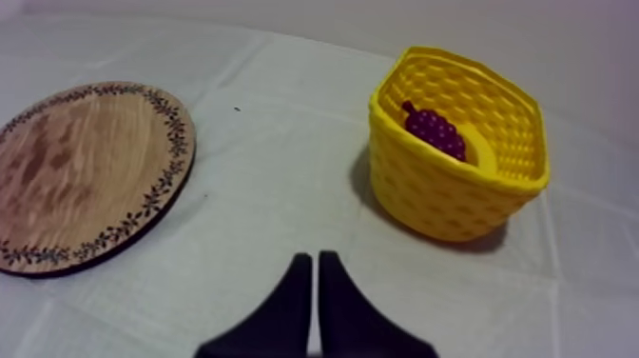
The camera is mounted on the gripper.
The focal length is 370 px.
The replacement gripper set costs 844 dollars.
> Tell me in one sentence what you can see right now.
A round wooden board with a leafy border and a yellow basket holding a purple bunch of grapes and another yellow item sit on a white surface, with the tips of my black gripper in front.
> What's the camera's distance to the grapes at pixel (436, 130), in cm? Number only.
39.2
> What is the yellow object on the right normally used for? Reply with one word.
Storage
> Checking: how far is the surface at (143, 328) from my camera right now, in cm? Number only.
23.9
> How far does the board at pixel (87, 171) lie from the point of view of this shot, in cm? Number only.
33.2
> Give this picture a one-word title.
Tabletop
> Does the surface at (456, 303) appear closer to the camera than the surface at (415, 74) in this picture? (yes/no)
yes
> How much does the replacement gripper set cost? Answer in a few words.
844 dollars
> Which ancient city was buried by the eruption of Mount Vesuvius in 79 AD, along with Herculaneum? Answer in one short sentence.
Pompeii was buried by that eruption.
